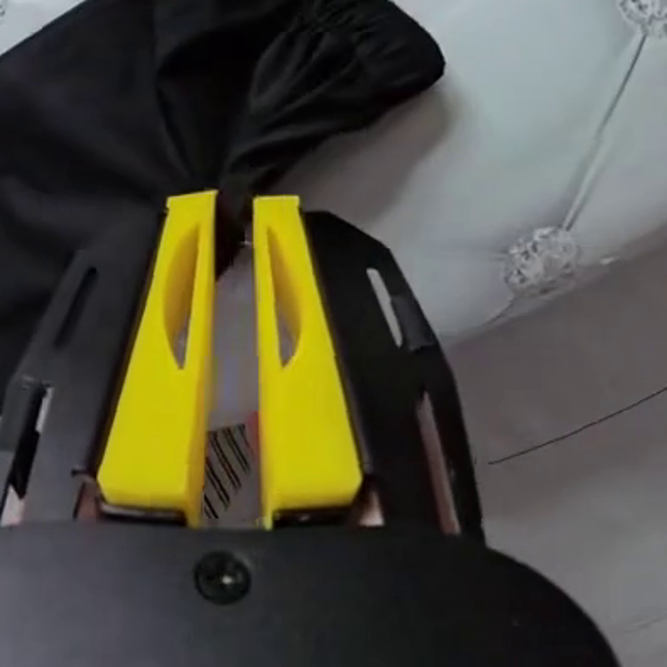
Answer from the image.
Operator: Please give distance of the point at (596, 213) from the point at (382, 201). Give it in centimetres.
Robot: 9.1
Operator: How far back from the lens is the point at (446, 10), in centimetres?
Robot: 16.3
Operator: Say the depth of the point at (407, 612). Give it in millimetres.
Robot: 53
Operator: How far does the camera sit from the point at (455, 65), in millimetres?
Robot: 171
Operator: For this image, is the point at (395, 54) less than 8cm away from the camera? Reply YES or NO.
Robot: NO
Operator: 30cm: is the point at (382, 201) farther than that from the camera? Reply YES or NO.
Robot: NO
